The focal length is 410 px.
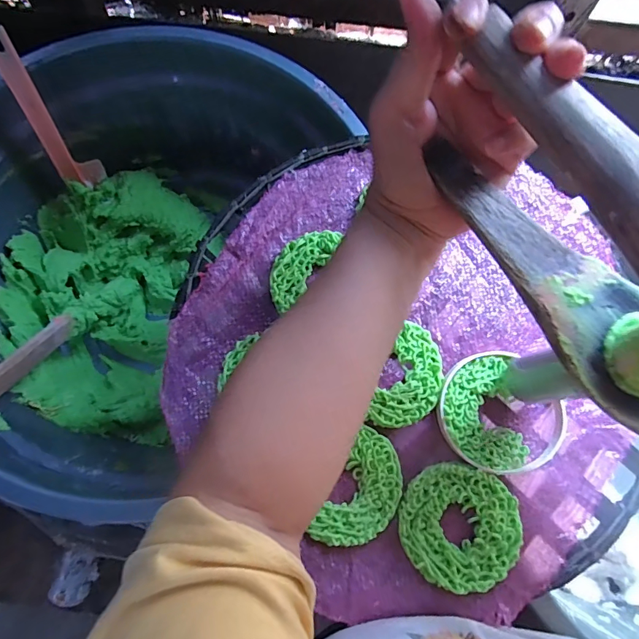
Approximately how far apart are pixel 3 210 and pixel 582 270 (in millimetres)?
495

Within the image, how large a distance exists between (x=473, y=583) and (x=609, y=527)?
0.345 feet

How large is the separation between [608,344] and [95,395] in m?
0.439

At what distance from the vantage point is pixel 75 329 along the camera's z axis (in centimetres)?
40.8

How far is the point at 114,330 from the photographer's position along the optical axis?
46.3 cm

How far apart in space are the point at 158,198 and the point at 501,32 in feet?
1.283

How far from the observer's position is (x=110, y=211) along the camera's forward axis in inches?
17.95

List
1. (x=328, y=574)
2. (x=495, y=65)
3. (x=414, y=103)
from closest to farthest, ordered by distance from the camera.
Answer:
1. (x=495, y=65)
2. (x=414, y=103)
3. (x=328, y=574)

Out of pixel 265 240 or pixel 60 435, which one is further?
pixel 60 435

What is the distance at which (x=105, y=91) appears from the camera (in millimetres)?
403

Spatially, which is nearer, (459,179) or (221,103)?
(459,179)

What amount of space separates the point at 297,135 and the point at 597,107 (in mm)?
299

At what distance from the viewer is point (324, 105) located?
0.371 m

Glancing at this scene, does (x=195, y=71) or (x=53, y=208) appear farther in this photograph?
(x=53, y=208)

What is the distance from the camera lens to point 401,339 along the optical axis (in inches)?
12.17

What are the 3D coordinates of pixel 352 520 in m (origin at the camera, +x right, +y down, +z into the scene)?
(0.022, 0.135, 0.276)

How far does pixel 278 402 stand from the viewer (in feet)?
0.647

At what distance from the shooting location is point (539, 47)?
16.6 cm

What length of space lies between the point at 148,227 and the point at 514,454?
1.393 feet

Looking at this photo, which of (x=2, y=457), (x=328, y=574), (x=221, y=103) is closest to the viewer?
(x=328, y=574)

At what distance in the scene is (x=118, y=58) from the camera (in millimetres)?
375

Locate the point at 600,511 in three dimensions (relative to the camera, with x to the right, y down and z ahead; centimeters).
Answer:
(19.6, 13.4, 29.1)

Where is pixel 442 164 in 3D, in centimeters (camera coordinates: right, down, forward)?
(6.4, -8.1, 22.0)
